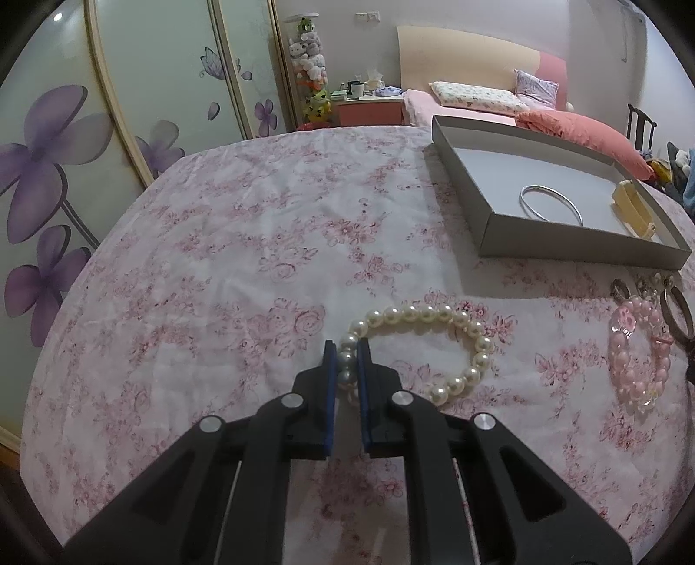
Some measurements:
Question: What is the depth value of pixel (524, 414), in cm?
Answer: 10 cm

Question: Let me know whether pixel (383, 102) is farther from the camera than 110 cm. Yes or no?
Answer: Yes

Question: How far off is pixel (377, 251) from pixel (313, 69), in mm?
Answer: 1965 mm

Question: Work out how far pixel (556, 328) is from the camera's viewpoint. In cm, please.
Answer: 12 cm

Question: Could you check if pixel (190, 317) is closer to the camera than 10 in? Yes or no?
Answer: Yes

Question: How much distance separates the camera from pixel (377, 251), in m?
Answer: 0.17 m

